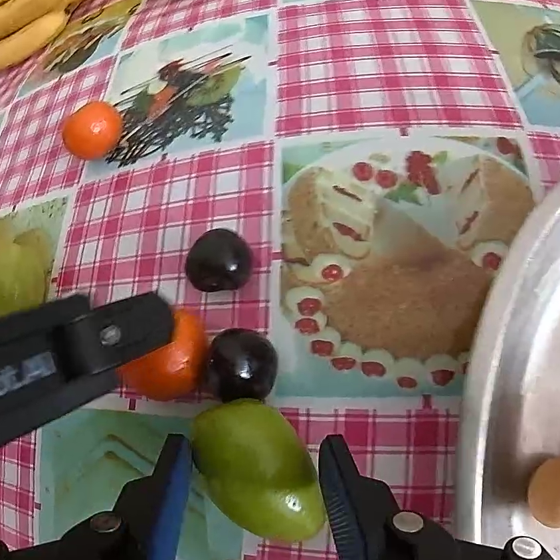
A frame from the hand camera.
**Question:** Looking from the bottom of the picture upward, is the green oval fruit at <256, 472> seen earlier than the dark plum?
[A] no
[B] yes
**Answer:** B

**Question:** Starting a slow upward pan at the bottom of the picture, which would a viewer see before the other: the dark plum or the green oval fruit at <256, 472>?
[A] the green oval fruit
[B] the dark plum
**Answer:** A

